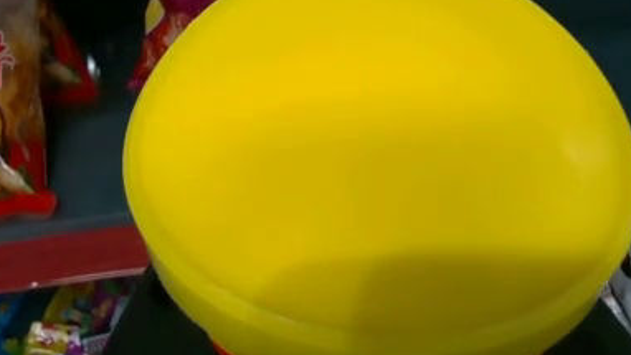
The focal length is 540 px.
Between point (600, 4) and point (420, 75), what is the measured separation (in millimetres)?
536

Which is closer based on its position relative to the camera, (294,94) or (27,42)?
(294,94)

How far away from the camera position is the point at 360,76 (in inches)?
2.86

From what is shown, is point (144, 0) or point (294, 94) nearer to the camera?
point (294, 94)

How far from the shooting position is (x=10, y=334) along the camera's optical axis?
0.776 meters

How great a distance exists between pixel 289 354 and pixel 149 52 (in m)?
0.470

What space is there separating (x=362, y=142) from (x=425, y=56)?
1.6 cm

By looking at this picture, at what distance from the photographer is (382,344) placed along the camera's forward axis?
0.059 meters

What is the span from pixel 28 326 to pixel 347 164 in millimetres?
857

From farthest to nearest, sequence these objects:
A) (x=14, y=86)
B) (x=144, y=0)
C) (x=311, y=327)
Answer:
(x=144, y=0), (x=14, y=86), (x=311, y=327)

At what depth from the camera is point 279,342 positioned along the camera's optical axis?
6.1 cm

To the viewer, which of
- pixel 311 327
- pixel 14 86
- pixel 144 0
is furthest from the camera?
pixel 144 0

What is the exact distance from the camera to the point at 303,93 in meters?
0.072

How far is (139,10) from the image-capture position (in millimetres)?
543

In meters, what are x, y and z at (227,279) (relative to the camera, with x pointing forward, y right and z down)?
(0.062, -0.010, 0.012)

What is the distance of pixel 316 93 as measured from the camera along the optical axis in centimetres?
7.2

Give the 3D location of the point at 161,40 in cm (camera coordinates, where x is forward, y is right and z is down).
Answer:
(47.6, -13.7, -12.3)

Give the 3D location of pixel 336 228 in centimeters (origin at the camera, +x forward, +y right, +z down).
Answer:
(6.4, 0.2, 0.6)

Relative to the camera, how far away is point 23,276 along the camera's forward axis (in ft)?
1.268

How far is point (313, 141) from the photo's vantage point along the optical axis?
0.069 meters

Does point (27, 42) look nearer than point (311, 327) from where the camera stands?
No

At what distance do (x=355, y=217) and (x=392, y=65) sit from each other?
0.023m

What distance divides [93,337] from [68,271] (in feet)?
1.352
